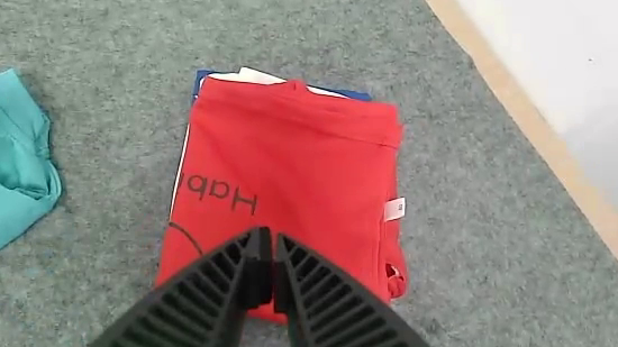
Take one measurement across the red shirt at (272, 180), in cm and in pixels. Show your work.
Physical span ≈ 15.2 cm
Endpoints: (177, 173), (396, 191)
Apparent span = sqrt((396 - 177)^2 + (191 - 173)^2) = 220 px
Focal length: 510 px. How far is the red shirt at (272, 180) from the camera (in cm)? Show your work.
Distance = focal length * physical span / apparent span = 510 * 15.2 / 220 = 35.2 cm
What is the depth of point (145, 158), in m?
0.376
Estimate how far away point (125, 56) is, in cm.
41.1
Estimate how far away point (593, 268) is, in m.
0.441
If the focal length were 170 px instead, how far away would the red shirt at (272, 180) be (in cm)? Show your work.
Distance = focal length * physical span / apparent span = 170 * 15.2 / 220 = 11.7 cm
